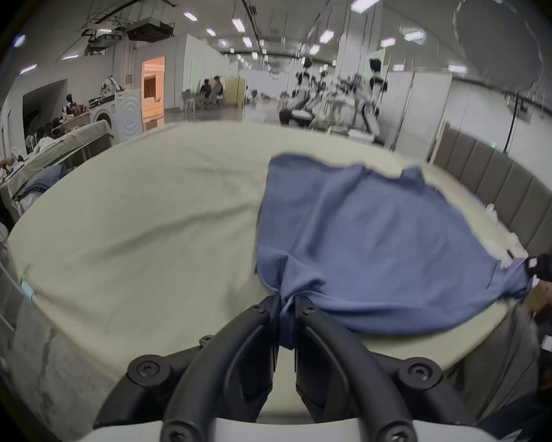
(1) In terms of depth, which comes first from the camera: the point at (193, 321) or the point at (417, 259)?
1: the point at (193, 321)
2: the point at (417, 259)
Solution: 1
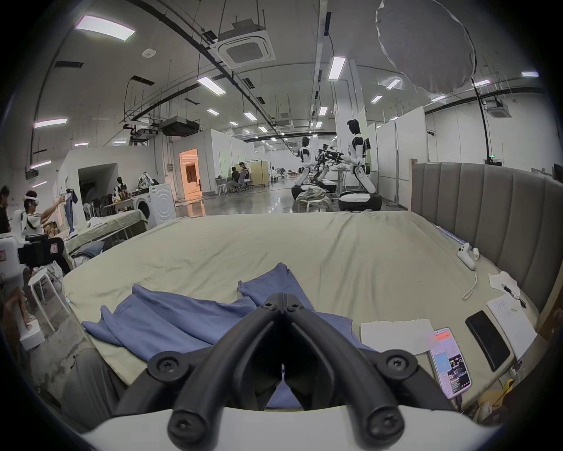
(2) In terms of depth, which comes first from the camera: the point at (162, 193) or the point at (182, 279)?
1: the point at (162, 193)
2: the point at (182, 279)
Solution: 2
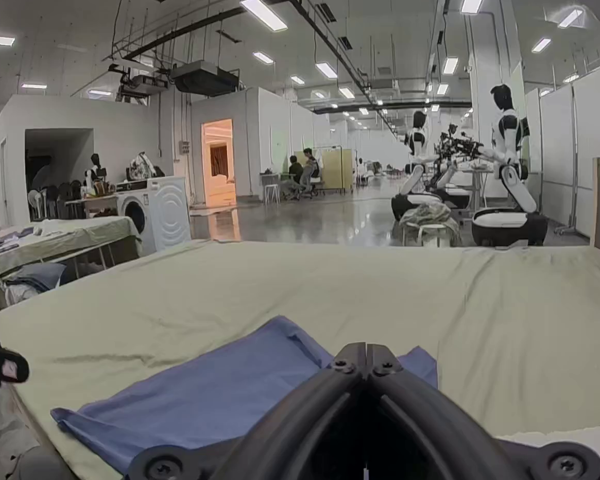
(3) In terms of depth, which comes first from the camera: the point at (238, 120) or the point at (133, 203)?
1: the point at (238, 120)
2: the point at (133, 203)
Solution: 2
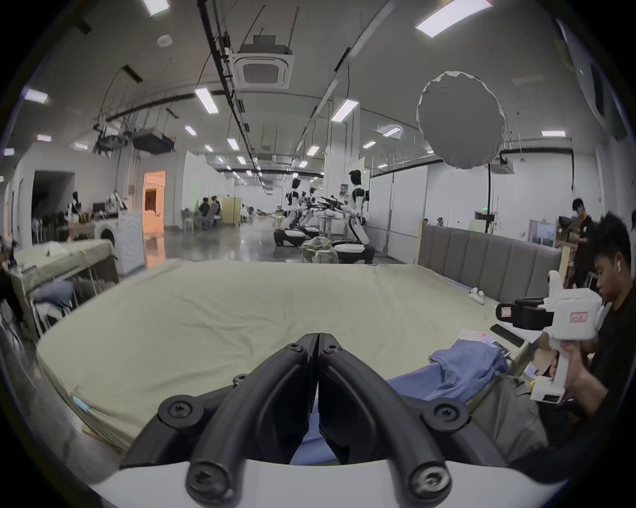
(4) In terms of depth, which comes first from the camera: the point at (478, 188) or the point at (312, 276)?
1: the point at (478, 188)
2: the point at (312, 276)
Solution: 2
